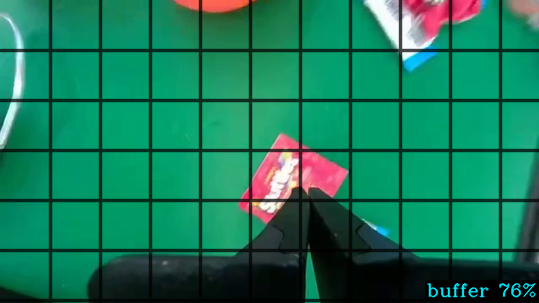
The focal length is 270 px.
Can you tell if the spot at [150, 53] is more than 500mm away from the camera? Nope.
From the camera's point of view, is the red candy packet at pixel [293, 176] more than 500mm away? Nope.
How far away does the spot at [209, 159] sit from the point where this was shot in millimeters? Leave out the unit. 272
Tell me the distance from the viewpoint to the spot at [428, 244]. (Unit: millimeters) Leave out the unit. 256
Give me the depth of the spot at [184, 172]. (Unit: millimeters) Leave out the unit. 272
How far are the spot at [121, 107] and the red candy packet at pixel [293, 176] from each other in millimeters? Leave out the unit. 191
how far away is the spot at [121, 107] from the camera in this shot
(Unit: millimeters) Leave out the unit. 281
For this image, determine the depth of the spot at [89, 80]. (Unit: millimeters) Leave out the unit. 285
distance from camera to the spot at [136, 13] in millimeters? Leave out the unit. 287
